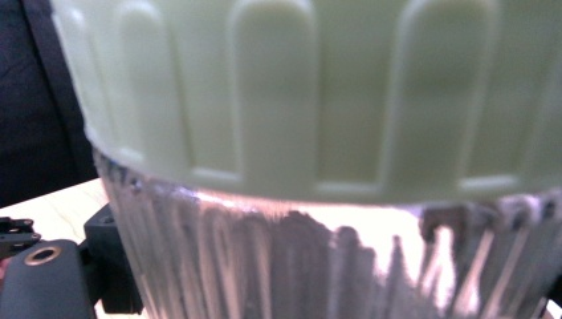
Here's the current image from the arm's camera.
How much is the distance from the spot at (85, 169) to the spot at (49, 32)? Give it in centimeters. 49.7
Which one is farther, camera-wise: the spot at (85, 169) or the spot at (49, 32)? spot at (85, 169)
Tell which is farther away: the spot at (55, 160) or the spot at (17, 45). spot at (55, 160)
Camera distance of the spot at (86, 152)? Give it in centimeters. 111.9
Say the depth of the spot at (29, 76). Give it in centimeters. 93.3
